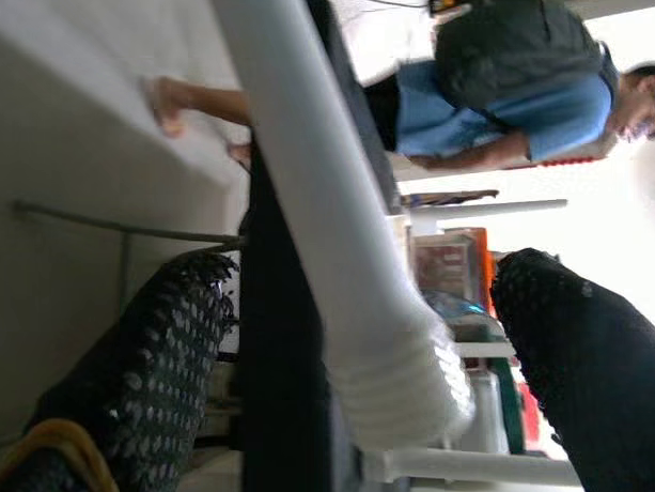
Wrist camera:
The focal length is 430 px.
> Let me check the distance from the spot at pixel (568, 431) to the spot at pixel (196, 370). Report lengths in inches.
Approx. 2.6in.
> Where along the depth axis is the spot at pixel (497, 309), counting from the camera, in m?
Approx. 0.099m.
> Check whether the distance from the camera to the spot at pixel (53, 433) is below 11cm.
Yes.
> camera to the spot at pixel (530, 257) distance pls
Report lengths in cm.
Approx. 9.2cm.
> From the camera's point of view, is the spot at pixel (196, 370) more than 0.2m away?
No.
